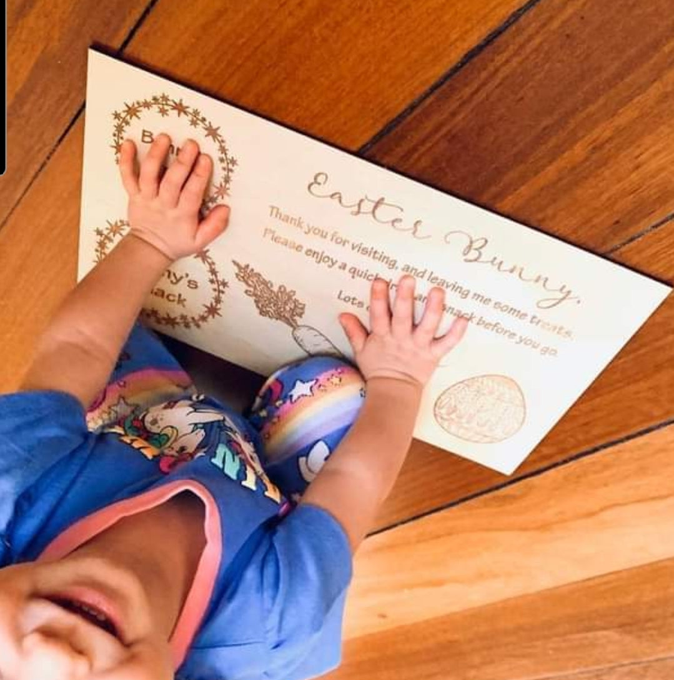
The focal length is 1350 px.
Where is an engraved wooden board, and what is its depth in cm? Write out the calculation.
Location: (339, 258)
Edge pixels: (86, 148), (599, 369)
Size in the image = √((599 − 86)² + (369 − 148)²) = 559 px
Actual size ≈ 41.0 cm
Distance from the camera = focal length × actual size / size in the image = 1350 × 41.0 / 559 = 99.0 cm
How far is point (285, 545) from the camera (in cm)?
98.6
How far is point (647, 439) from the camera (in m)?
1.044
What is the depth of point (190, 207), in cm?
99.6
